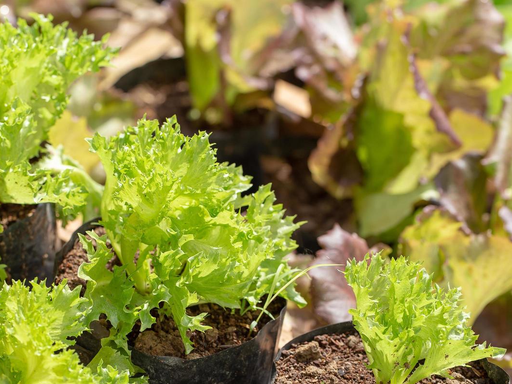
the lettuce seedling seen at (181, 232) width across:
10.9cm
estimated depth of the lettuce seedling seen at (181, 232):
61.2cm
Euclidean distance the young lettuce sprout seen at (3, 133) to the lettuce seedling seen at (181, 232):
11.2cm
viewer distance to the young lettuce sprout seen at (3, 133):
64.3cm
